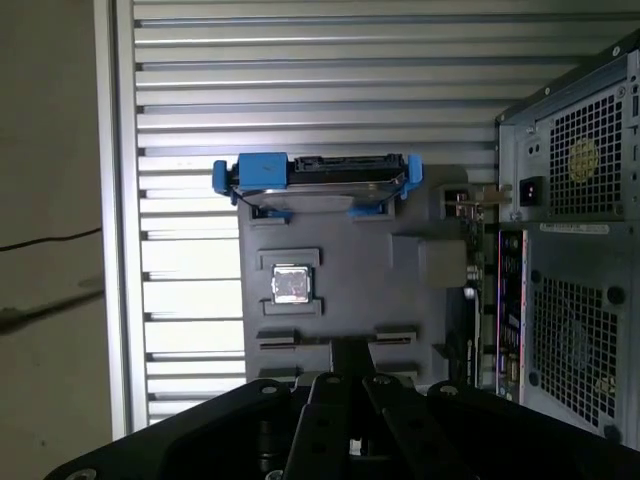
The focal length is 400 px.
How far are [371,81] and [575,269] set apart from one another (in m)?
0.237

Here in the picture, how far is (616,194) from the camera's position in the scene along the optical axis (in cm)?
24.2

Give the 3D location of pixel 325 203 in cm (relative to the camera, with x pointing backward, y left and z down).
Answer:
(-29.5, -0.3, -3.1)

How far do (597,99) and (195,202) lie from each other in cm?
32.8

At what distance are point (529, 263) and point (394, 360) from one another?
0.148 meters

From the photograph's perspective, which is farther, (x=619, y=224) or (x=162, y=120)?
(x=162, y=120)

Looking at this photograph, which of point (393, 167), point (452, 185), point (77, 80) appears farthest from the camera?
point (77, 80)

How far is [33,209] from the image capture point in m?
1.175

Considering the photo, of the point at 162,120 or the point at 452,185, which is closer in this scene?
the point at 452,185

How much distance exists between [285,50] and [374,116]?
10.4cm

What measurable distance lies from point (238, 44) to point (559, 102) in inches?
11.01

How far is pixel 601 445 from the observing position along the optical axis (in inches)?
3.43

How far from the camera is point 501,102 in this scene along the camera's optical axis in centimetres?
37.3

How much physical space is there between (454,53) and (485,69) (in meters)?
0.033

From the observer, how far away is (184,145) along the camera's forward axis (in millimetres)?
374

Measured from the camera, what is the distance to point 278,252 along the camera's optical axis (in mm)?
359

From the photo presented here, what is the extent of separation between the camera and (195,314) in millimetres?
380

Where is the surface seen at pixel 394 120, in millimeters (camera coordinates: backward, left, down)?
(-373, -70, -118)

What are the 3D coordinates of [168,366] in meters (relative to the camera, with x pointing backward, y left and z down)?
(-0.382, 0.148, 0.118)

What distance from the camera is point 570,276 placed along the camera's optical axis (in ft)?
0.870

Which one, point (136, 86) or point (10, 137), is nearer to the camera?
point (136, 86)

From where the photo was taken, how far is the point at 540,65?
37.1 cm

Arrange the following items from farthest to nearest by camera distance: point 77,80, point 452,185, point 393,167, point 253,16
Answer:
point 77,80 > point 253,16 > point 452,185 > point 393,167
